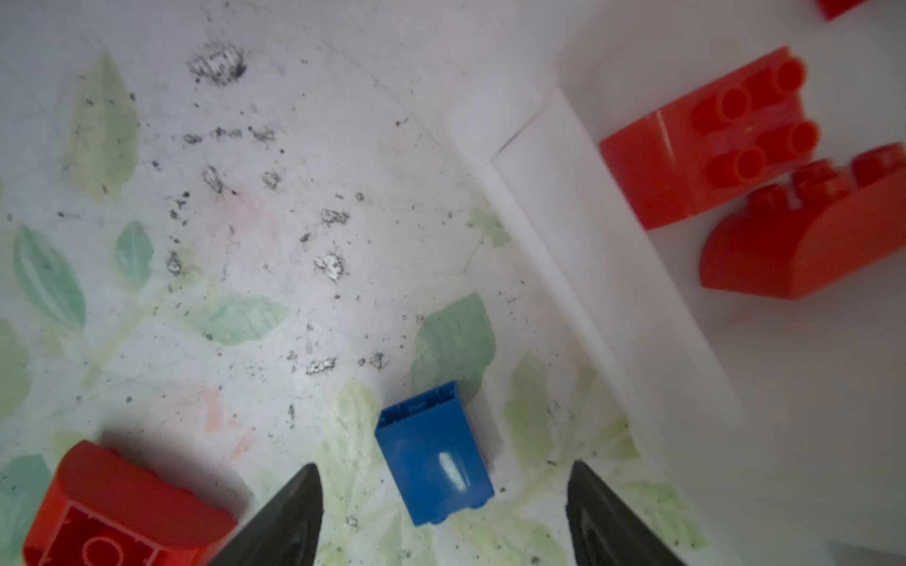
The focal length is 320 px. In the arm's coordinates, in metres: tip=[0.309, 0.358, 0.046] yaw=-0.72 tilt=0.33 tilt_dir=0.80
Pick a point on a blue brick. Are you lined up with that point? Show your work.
Blue brick: pixel (436, 453)
Where the gripper would land: (446, 433)
Error right in the picture ≈ -0.004 m
Error up in the picture ≈ -0.008 m
Picture right, in the arm's axes = (cos(yaw), sin(yaw)) = (cos(-0.72), sin(-0.72)) = (0.752, -0.659)
Picture up, in the arm's axes = (-sin(yaw), cos(yaw)) = (0.659, 0.752)
Move = error right × picture right + error up × picture up = -0.004 × (0.752, -0.659) + (-0.008) × (0.659, 0.752) = (-0.008, -0.003) m
Target = tip + move = (0.309, 0.358) + (-0.008, -0.003) = (0.301, 0.355) m
Length of the move = √((-0.008)² + (-0.003)²) = 0.009 m
Lined up (within 0.02 m)? 0.009 < 0.02, so yes
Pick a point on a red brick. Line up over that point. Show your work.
Red brick: pixel (122, 509)
Where the gripper would land: (446, 433)
Error right in the picture ≈ -0.116 m
Error up in the picture ≈ -0.024 m
Picture right, in the arm's axes = (cos(yaw), sin(yaw)) = (cos(-0.72), sin(-0.72)) = (0.752, -0.659)
Picture up, in the arm's axes = (-sin(yaw), cos(yaw)) = (0.659, 0.752)
Move = error right × picture right + error up × picture up = -0.116 × (0.752, -0.659) + (-0.024) × (0.659, 0.752) = (-0.103, 0.058) m
Target = tip + move = (0.309, 0.358) + (-0.103, 0.058) = (0.206, 0.416) m
Length of the move = √((-0.103)² + 0.058²) = 0.118 m
Lined up already (within 0.02 m)? 0.118 ≥ 0.02, so no
